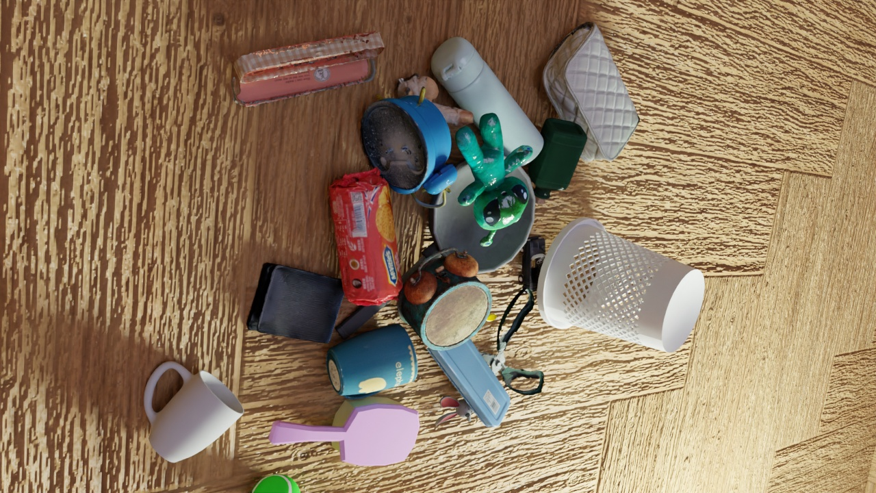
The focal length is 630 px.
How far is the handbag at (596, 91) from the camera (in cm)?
99.9
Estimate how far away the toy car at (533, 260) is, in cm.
102.0
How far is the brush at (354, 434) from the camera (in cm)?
86.4
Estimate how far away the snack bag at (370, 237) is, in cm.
80.1
